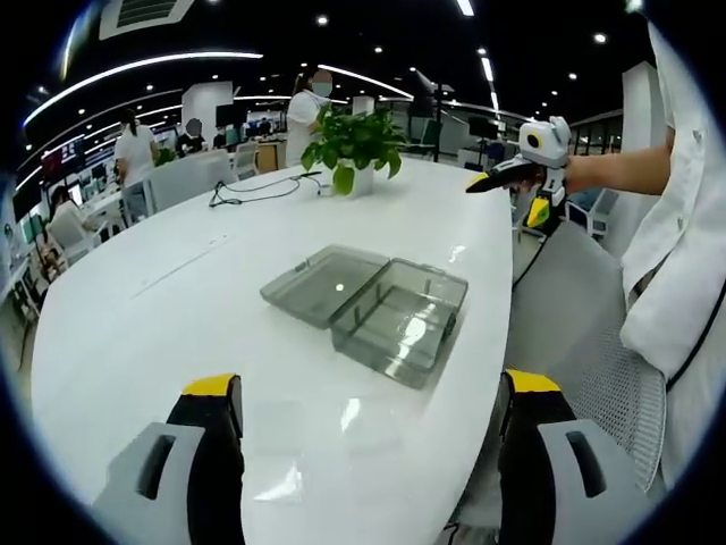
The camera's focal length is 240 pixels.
Could you check which is nearer to the camera, the spot at pixel (327, 209) or the spot at pixel (278, 119)? Return JSON.
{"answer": "spot at pixel (327, 209)"}
Of the two, the spot at pixel (246, 143) and the spot at pixel (437, 371), which one is farther back? Return JSON.
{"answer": "spot at pixel (246, 143)"}
What's the camera depth reading for the spot at pixel (250, 164)? Use centimeters. Return JSON.
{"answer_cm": 248.6}
the depth at the spot at pixel (354, 410)? Use centimeters. Return JSON.
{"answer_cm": 20.2}
